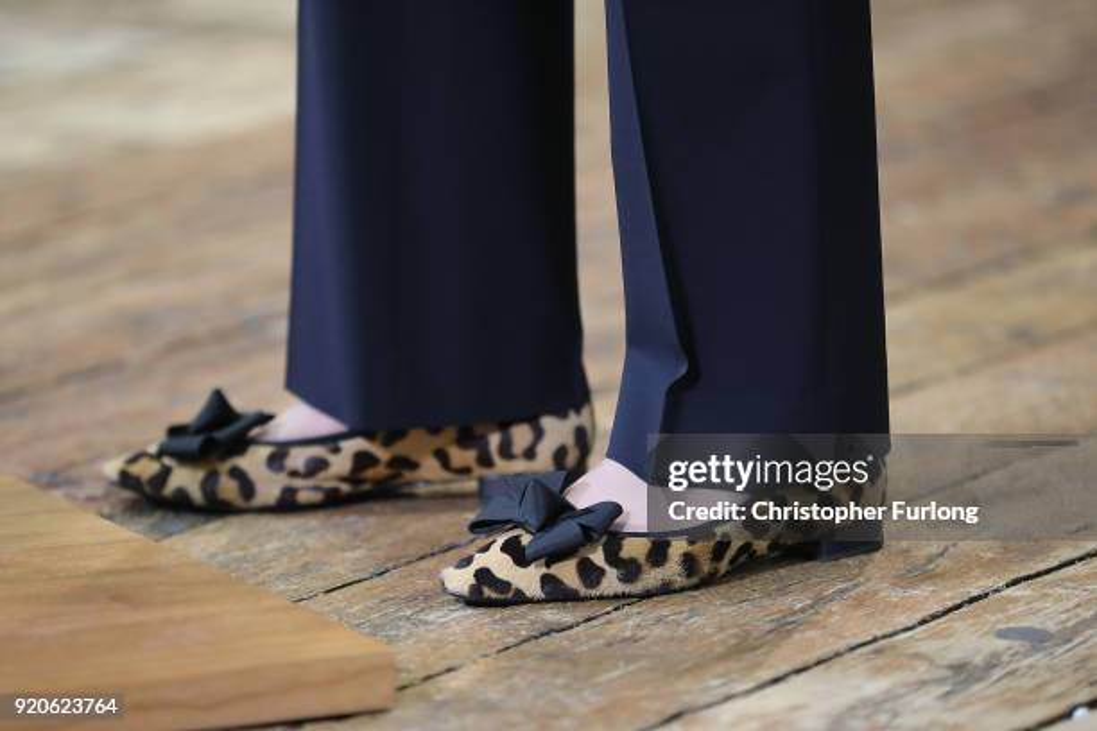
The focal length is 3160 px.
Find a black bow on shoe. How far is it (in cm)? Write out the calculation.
Position in the image: (542, 515)
Opposite edges: (484, 504), (608, 527)
Apparent size = √((608 − 484)² + (527 − 504)²) = 126 px
Actual size ≈ 6.1 cm
Distance from the camera = focal length × actual size ÷ apparent size = 3160 × 6.1 ÷ 126 = 153.0 cm
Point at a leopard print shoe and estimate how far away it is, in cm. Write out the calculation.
Position in the image: (337, 459)
Opposite edges: (108, 473), (588, 445)
Apparent size = √((588 − 108)² + (473 − 445)²) = 481 px
Actual size ≈ 26.3 cm
Distance from the camera = focal length × actual size ÷ apparent size = 3160 × 26.3 ÷ 481 = 172.8 cm
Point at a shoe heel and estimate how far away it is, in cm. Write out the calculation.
Position in the image: (850, 541)
Opposite edges: (811, 552), (882, 531)
Apparent size = √((882 − 811)² + (552 − 531)²) = 74 px
Actual size ≈ 3.7 cm
Distance from the camera = focal length × actual size ÷ apparent size = 3160 × 3.7 ÷ 74 = 158.0 cm
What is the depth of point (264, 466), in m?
1.717
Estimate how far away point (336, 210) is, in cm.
169.5
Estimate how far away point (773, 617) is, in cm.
149.8
